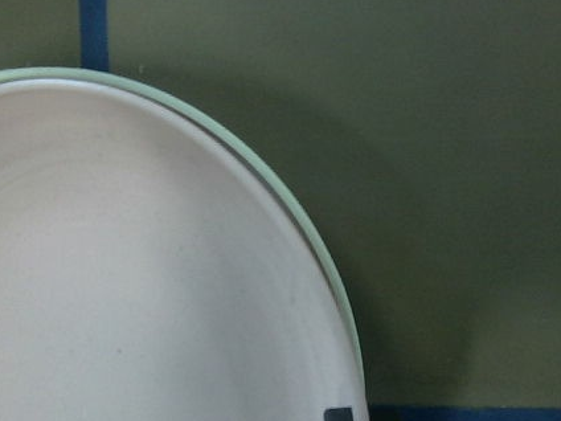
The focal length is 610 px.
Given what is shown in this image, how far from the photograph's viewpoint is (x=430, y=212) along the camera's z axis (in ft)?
0.63

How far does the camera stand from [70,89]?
7.00 inches

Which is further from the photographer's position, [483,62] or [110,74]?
[110,74]

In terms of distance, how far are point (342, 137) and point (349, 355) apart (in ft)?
0.23

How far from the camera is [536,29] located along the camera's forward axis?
18.4cm

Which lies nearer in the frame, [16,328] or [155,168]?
[155,168]

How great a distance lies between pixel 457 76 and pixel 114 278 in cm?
12.7

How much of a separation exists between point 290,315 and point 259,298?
0.036ft

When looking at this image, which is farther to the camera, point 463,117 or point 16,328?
point 16,328

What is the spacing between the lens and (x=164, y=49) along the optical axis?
209mm

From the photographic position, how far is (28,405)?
0.690ft

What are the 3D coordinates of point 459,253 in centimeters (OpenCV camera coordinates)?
(5.7, 1.4, 19.2)

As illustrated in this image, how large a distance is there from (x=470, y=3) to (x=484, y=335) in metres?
0.10

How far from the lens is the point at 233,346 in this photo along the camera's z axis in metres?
0.19

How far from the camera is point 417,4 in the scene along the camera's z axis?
0.19 meters

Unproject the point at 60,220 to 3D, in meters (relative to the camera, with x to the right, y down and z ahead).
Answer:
(-0.071, 0.003, 0.201)

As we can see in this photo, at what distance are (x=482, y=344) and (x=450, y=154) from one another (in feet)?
0.20

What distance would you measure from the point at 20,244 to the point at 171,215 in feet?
0.19

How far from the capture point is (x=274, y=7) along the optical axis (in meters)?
0.20

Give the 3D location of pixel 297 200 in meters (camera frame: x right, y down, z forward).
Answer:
(0.005, -0.003, 0.201)

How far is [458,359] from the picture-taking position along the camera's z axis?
0.634 ft
